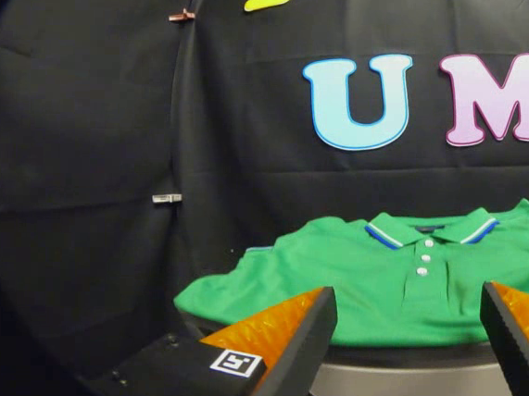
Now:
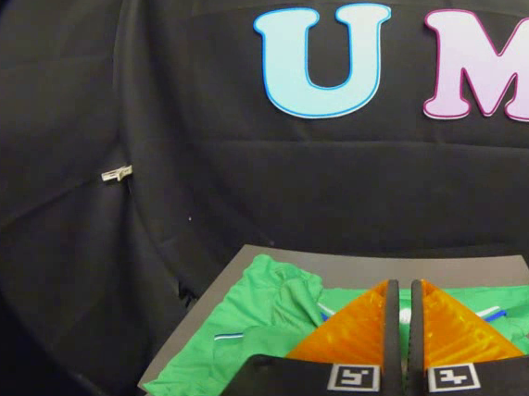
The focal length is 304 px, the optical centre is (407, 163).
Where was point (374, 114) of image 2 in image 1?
[406, 145]
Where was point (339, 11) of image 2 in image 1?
[372, 61]
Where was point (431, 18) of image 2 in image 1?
[444, 63]
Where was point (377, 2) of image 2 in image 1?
[401, 53]
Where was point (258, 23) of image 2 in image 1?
[307, 71]
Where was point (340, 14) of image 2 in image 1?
[373, 64]
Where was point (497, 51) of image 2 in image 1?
[500, 84]
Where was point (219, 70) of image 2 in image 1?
[271, 110]
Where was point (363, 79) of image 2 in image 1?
[395, 116]
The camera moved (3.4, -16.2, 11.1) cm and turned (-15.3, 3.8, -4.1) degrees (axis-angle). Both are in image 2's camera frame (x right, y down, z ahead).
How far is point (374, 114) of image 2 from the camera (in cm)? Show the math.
In image 1: (406, 145)
Lens distortion: too large to triangulate
Estimated depth ≈ 72.3 cm
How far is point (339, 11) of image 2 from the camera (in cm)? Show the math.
In image 1: (372, 61)
Lens distortion: too large to triangulate
Estimated depth ≈ 61.8 cm
